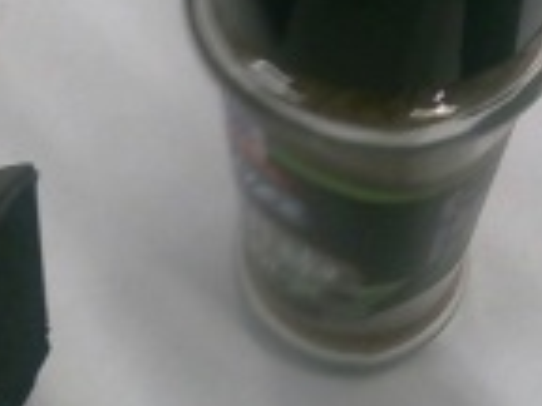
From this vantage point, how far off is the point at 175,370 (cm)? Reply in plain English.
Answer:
Close to 14.7 centimetres.
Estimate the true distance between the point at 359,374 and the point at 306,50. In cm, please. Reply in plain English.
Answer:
About 8.5 centimetres, straight-line.
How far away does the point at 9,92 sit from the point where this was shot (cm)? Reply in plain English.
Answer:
About 17.8 centimetres from the camera.
